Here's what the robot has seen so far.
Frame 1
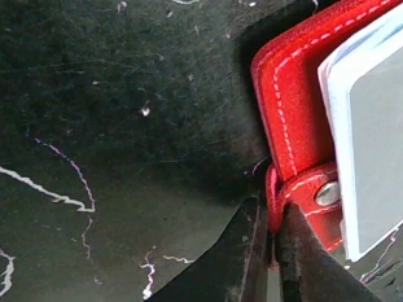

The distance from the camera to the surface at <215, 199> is 0.14 m.
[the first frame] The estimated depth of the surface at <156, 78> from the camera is 0.10 m.
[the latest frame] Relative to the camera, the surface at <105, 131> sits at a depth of 0.11 m.
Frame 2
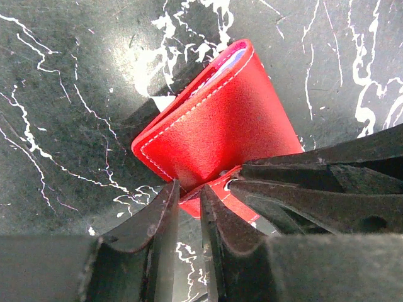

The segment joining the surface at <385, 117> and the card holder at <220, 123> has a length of 0.18 m.
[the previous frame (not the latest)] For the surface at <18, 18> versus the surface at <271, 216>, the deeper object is the surface at <271, 216>.
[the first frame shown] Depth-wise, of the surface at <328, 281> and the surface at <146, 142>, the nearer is the surface at <328, 281>.
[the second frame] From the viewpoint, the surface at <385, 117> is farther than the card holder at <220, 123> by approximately 0.11 m.
